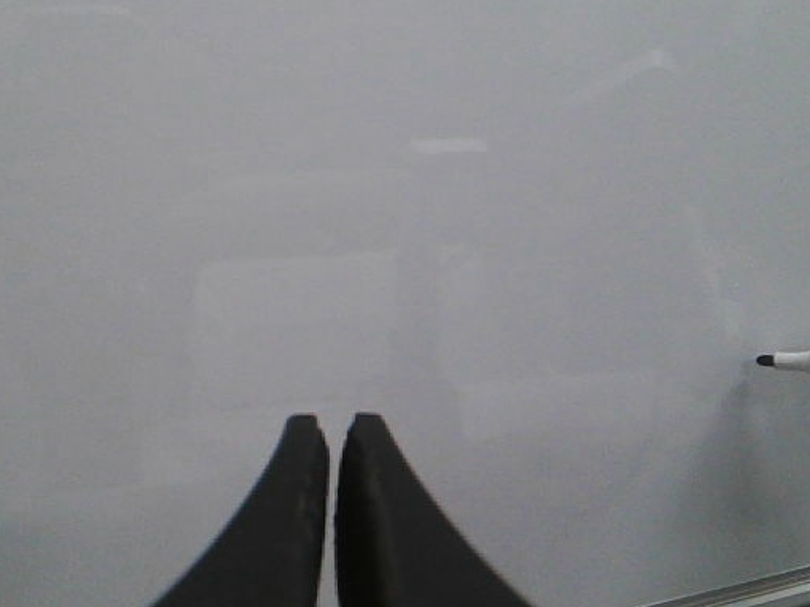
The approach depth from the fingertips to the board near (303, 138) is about 0.154 metres.
